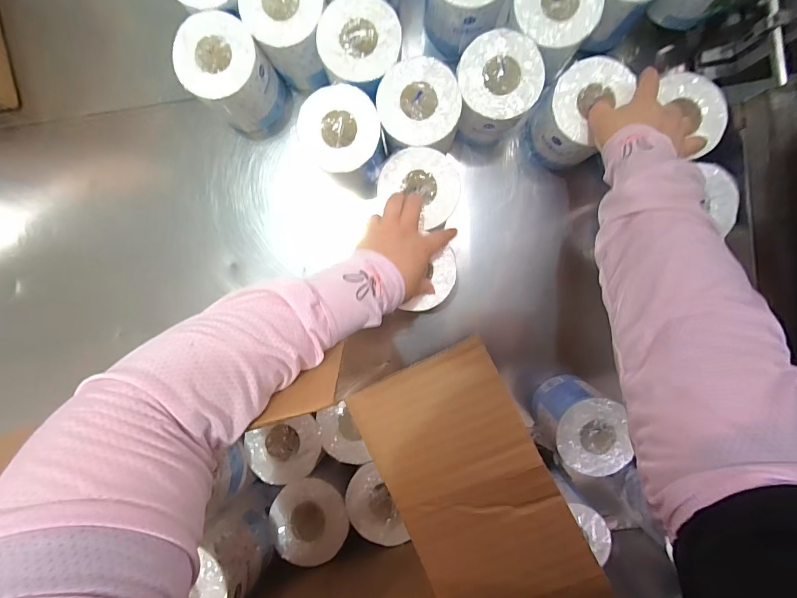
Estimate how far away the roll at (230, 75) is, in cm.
51.2
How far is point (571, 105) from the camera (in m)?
0.45
